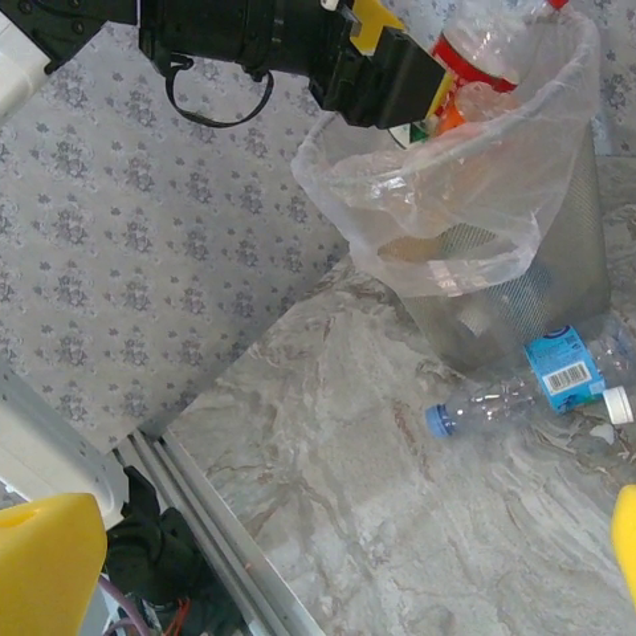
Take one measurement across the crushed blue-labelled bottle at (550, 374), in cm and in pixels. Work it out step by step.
Physical span ≈ 20.0 cm
Edges: (426, 422), (635, 343)
Span in the image = √((635 - 426)² + (422 - 343)²) = 223 px
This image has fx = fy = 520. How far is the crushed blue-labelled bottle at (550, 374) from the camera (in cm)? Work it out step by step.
Distance from the camera = focal length · physical span / span in the image = 520 · 20.0 / 223 = 46.6 cm
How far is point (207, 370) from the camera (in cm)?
86.1
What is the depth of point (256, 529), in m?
0.56
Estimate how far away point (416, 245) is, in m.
0.42
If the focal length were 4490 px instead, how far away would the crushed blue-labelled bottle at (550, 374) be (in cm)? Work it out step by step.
Distance from the camera = focal length · physical span / span in the image = 4490 · 20.0 / 223 = 402.7 cm
